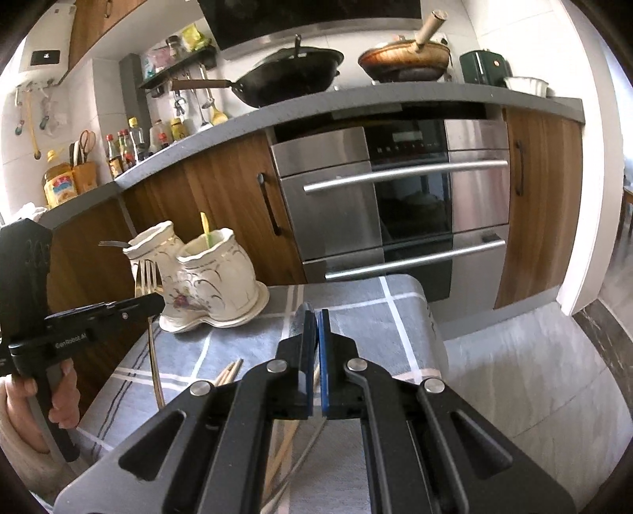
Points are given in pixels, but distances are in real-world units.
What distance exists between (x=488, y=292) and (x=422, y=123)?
1.782ft

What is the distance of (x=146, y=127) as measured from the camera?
86.5cm

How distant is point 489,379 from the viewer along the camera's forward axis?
0.553 metres

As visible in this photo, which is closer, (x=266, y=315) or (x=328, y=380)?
(x=328, y=380)

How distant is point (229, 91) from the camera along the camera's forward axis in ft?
2.802

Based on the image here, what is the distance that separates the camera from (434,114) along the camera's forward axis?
45.7cm

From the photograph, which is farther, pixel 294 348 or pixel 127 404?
pixel 127 404

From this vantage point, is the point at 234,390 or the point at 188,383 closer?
the point at 234,390

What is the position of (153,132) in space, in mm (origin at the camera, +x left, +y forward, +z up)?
(733, 823, 581)

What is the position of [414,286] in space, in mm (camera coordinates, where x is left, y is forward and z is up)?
(-134, 303, -35)

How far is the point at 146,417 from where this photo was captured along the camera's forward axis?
186 mm

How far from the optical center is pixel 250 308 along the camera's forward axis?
30.2 centimetres

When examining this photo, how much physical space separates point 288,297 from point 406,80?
722 millimetres

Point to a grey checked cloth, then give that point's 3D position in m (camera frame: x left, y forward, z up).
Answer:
[376,316], at (-0.073, 0.271, -0.067)

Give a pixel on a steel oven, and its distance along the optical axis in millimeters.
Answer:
(396, 198), 518 millimeters

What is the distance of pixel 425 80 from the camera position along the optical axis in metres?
0.549

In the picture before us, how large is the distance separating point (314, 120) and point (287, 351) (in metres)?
0.554

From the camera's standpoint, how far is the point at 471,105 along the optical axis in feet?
1.499

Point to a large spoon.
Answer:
(299, 322)

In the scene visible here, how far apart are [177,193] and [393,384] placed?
0.623m
